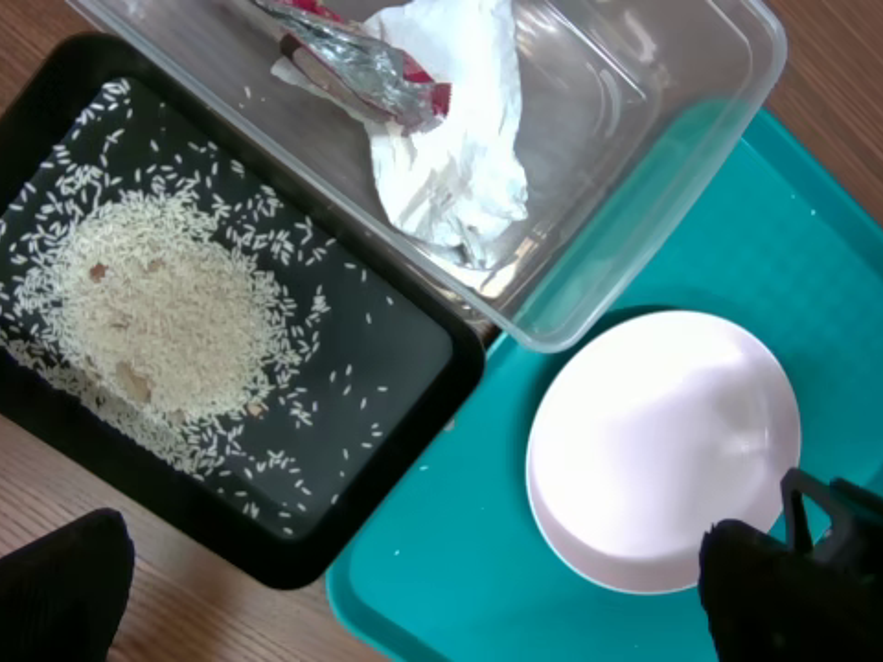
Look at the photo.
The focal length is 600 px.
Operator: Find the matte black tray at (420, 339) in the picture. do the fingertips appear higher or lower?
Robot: lower
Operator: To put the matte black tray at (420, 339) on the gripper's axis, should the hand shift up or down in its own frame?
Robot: down
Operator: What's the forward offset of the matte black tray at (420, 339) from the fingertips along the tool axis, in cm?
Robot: 25.6
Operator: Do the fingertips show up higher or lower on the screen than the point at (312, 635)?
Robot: higher
